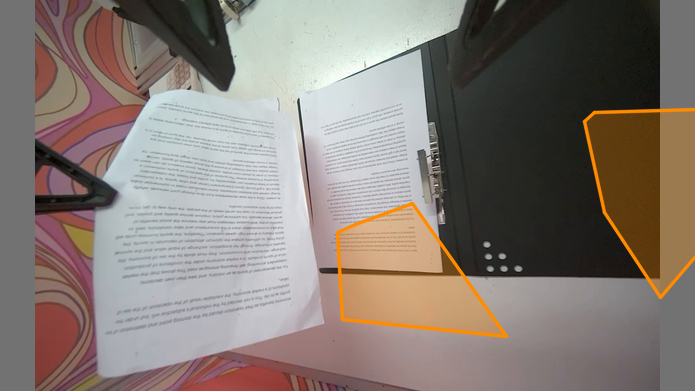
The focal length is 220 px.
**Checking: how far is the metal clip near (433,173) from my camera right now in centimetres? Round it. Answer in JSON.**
{"result_cm": 30}

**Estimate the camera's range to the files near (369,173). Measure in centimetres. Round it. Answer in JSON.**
{"result_cm": 35}

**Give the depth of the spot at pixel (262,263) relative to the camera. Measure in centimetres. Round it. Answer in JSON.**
{"result_cm": 24}

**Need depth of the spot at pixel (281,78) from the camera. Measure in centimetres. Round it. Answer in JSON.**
{"result_cm": 42}

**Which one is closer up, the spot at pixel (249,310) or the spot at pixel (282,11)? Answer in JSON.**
{"result": "spot at pixel (249,310)"}

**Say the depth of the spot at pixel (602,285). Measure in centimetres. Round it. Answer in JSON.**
{"result_cm": 24}

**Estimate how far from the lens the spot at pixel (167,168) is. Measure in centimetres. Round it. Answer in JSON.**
{"result_cm": 23}

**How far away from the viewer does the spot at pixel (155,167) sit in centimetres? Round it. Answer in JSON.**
{"result_cm": 23}

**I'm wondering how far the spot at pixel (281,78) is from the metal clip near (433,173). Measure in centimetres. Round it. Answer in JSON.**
{"result_cm": 33}

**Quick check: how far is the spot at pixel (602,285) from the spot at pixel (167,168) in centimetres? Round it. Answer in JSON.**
{"result_cm": 49}

